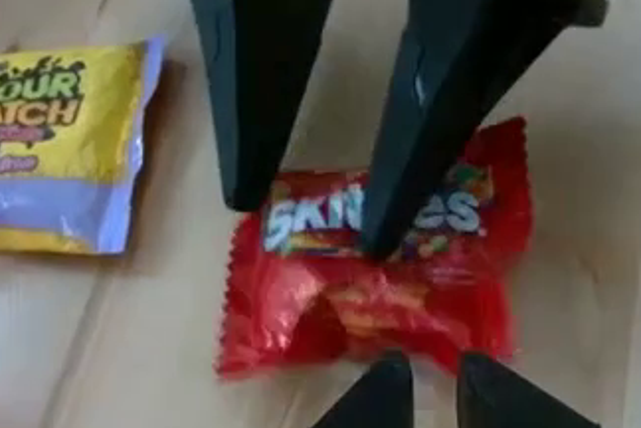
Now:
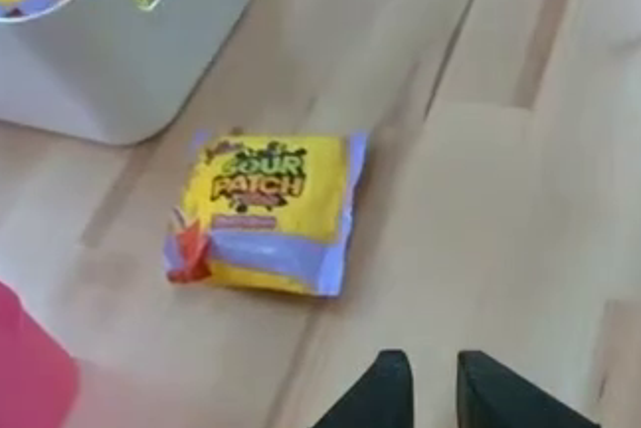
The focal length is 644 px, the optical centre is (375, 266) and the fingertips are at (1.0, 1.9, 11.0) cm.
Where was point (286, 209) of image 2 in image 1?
[53, 143]
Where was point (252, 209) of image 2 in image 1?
[6, 147]
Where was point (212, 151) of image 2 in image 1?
out of view
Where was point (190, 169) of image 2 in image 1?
out of view
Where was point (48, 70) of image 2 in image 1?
out of view
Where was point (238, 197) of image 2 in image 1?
out of view
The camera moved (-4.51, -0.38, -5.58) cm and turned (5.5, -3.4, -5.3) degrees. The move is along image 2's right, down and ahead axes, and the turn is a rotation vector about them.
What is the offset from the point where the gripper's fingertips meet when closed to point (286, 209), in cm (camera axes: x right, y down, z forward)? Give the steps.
Same point in image 1: (53, 143)
Lens distortion: small
Corrected for the turn = (53, 143) rotated by (-5.5, 3.4, 5.3) degrees = (113, 182)
Parallax in x = 113 − 286 = -173 px
Pixels from centre = 113 − 375 = -262 px
Depth = (focal length × move right − pixels from centre × move ahead) / parallax = (644 × (-4.51) − (-262) × (-5.58)) / (-173) = (-2904.44 − 1461.96) / (-173) = -4366.4 / (-173) = 25.2 cm
Right of the camera = (x − centre x) × depth / focal length = (286 − 375) × 25.2 / 644 = -3.5 cm
Down from the camera = (y − centre y) × depth / focal length = (209 − 266) × 25.2 / 644 = -2.2 cm
From the fingertips = (right, down, depth) − fingertips = (-3.5, -2.2, 25.2) − (1.0, 1.9, 11.0) = (-4.5, -4.1, 14.2) cm
Would closing now pinch that exact spot? no
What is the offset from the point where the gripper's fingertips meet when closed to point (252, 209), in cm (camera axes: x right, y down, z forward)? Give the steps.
Same point in image 1: (6, 147)
Lens distortion: small
Corrected for the turn = (6, 147) rotated by (-5.5, 3.4, 5.3) degrees = (69, 182)
Parallax in x = 69 − 252 = -183 px
Pixels from centre = 69 − 375 = -306 px
Depth = (focal length × move right − pixels from centre × move ahead) / parallax = (644 × (-4.51) − (-306) × (-5.58)) / (-183) = (-2904.44 − 1707.48) / (-183) = -4611.92 / (-183) = 25.2 cm
Right of the camera = (x − centre x) × depth / focal length = (252 − 375) × 25.2 / 644 = -4.8 cm
Down from the camera = (y − centre y) × depth / focal length = (209 − 266) × 25.2 / 644 = -2.2 cm
From the fingertips = (right, down, depth) − fingertips = (-4.8, -2.2, 25.2) − (1.0, 1.9, 11.0) = (-5.8, -4.1, 14.2) cm
Would closing now pinch that exact spot? no
